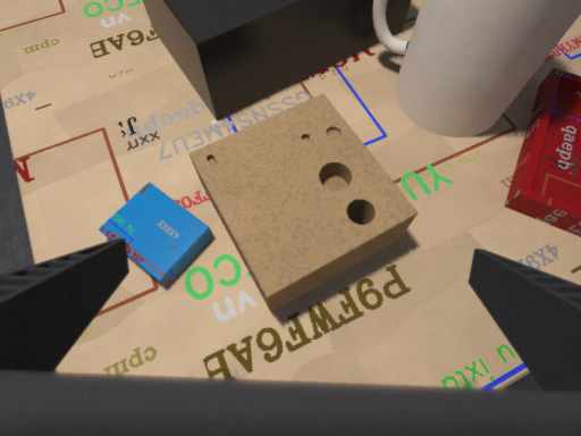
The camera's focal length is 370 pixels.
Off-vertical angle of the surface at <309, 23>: 0°
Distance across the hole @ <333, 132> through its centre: 0.01m
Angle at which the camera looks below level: 65°
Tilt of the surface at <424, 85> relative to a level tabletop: 89°
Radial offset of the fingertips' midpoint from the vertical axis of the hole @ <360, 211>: 0.07m
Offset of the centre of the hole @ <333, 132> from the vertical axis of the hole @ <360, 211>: 0.06m
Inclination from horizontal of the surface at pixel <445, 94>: 89°
